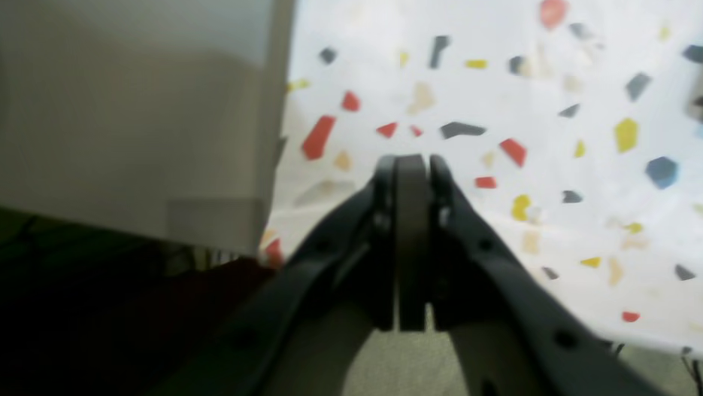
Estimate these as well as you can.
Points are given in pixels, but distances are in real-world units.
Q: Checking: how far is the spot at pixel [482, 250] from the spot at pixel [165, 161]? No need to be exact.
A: About 17 centimeters
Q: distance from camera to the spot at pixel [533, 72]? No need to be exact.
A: About 17 centimeters
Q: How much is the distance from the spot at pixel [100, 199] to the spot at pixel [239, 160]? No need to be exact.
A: About 7 centimeters
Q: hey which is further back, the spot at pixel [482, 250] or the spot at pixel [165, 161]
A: The spot at pixel [165, 161]
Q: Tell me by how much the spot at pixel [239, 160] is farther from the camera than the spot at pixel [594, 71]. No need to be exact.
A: About 4 centimeters
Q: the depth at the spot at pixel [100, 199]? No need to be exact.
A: About 22 centimeters
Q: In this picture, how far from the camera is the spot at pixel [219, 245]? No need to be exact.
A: About 21 centimeters
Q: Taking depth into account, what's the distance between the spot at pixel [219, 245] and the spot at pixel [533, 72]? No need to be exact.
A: About 16 centimeters
